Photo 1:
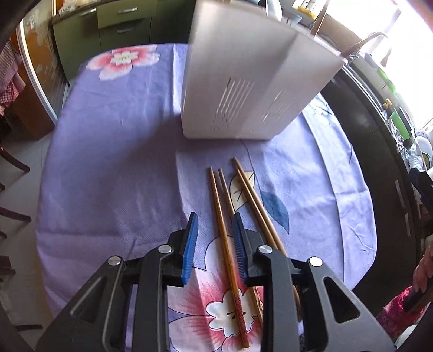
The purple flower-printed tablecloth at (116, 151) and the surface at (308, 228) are 26.2 cm apart.
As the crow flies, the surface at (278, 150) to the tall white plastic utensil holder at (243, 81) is 13.3 cm.
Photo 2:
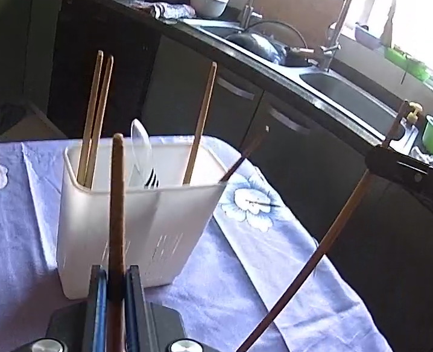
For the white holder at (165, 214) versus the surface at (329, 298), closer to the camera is the white holder at (165, 214).
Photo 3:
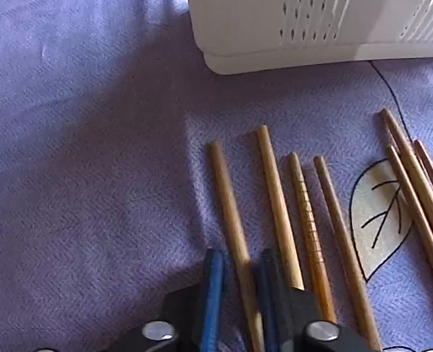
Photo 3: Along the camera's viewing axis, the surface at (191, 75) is 15.3 cm out.
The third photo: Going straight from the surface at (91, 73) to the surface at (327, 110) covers 10.6 cm.
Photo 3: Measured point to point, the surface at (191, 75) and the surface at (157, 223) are 6.4 cm apart.
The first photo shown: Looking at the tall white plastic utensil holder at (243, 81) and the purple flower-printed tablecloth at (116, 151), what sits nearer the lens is the tall white plastic utensil holder.
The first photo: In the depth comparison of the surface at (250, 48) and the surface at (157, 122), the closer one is the surface at (250, 48).
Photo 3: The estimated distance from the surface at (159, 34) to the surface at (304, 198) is 9.9 cm.
